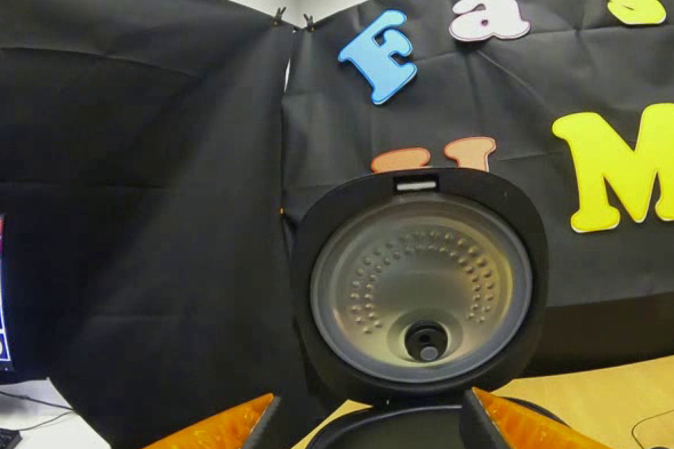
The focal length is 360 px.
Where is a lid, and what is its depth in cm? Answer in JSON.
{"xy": [420, 288], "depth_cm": 31.1}
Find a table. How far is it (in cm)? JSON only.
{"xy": [632, 397], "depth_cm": 46.4}
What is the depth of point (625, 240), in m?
0.615
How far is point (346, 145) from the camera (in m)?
0.960
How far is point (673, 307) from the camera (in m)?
0.564
